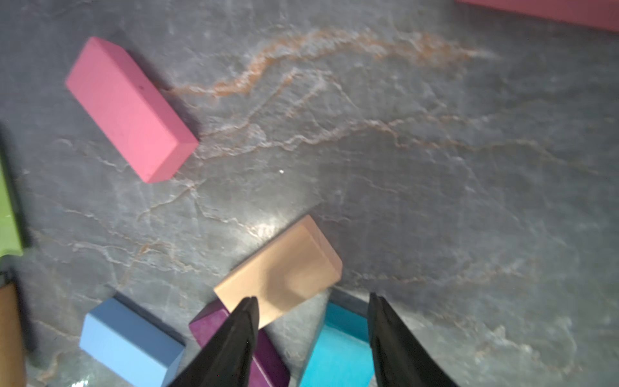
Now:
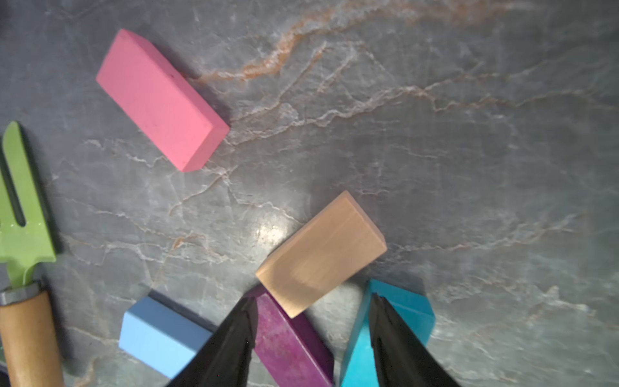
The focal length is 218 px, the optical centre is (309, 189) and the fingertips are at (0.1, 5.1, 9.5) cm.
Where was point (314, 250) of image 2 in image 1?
[275, 269]
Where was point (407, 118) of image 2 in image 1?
[371, 151]
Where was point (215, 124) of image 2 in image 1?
[181, 140]
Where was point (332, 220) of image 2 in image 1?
[294, 242]
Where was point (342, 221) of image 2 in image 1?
[303, 244]
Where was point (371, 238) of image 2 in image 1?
[331, 264]
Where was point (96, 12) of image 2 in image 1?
[72, 13]
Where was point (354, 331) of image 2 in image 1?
[310, 350]
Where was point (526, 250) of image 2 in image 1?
[477, 289]
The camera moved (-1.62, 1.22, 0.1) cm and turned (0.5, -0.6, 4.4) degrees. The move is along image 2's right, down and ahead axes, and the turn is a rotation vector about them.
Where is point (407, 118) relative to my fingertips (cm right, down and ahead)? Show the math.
Same point in image 1: (371, 151)
Lens distortion: small
With the camera's turn undone = (371, 151) rotated by (-0.5, 0.6, -4.4) degrees = (370, 148)
Parallax in x = 370 - 407 = -37 px
Pixels from centre = 370 - 309 = 61 px
Depth = (focal length * move right - pixels from centre * move ahead) / parallax = (218 * (-1.62) - 61 * 0.1) / (-37) = (-353.16 - 6.1) / (-37) = -359.26 / (-37) = 9.7 cm
Right of the camera: about 4.4 cm
Down from the camera: about -2.9 cm
Offset = (right, down, depth) - fingertips = (4.4, -2.9, 9.7) - (0.1, 5.1, 9.5) = (4.3, -8.0, 0.2) cm
Would closing now pinch that exact spot? no
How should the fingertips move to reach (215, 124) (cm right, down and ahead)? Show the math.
Same point in image 1: (181, 140)
Lens distortion: small
With the camera's turn undone = (181, 140) rotated by (-0.5, 0.6, -4.4) degrees = (181, 152)
Parallax in x = 181 - 215 = -34 px
Pixels from centre = 181 - 309 = -128 px
Depth = (focal length * move right - pixels from centre * move ahead) / parallax = (218 * (-1.62) - (-128) * 0.1) / (-34) = (-353.16 - (-12.8)) / (-34) = -340.36 / (-34) = 10.0 cm
Right of the camera: about -4.3 cm
Down from the camera: about -2.8 cm
Offset = (right, down, depth) - fingertips = (-4.3, -2.8, 10.0) - (0.1, 5.1, 9.5) = (-4.4, -7.9, 0.5) cm
Would closing now pinch that exact spot? no
